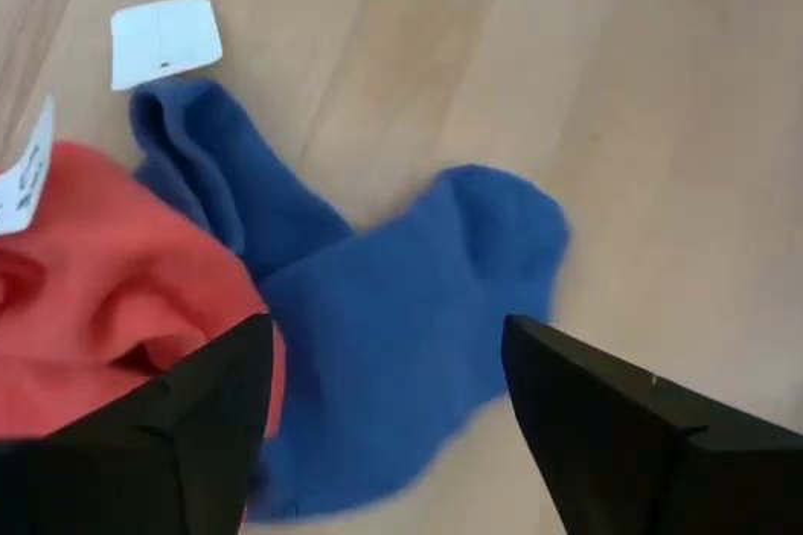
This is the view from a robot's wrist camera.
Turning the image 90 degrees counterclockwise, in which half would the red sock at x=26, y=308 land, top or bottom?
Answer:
Bottom
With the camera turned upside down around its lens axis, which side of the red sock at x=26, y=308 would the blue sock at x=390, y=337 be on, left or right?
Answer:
Left
